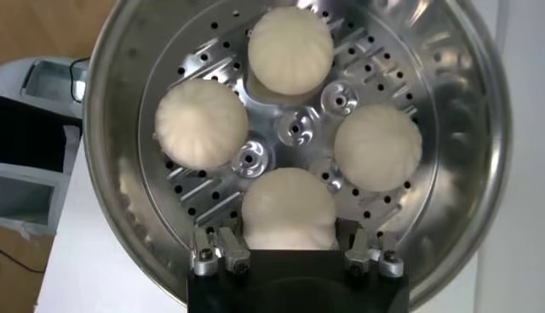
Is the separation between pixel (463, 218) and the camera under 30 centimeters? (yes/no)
yes
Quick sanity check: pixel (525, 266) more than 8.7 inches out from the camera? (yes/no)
yes
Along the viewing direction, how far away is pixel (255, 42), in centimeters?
about 23.6 centimeters
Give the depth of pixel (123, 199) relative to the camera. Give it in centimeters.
about 19.4 centimeters
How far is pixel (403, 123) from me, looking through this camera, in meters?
about 0.230 meters
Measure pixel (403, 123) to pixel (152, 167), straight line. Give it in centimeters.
about 21.7 centimeters
